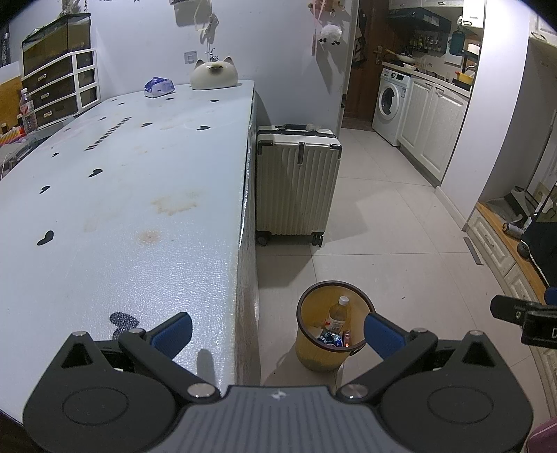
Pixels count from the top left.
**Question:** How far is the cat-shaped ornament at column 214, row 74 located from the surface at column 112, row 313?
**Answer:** Approximately 34.8in.

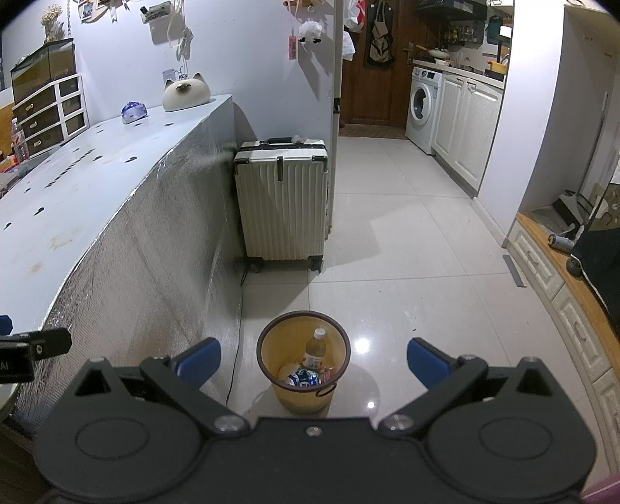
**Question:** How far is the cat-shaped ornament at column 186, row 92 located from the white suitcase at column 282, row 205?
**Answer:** Approximately 22.2in.

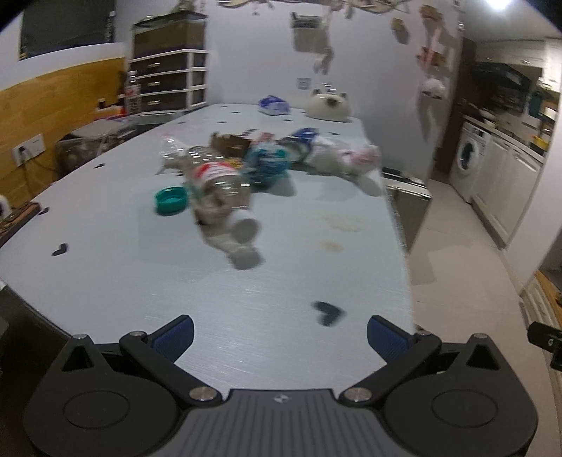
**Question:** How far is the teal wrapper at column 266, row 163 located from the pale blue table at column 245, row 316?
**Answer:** Approximately 10.0in.

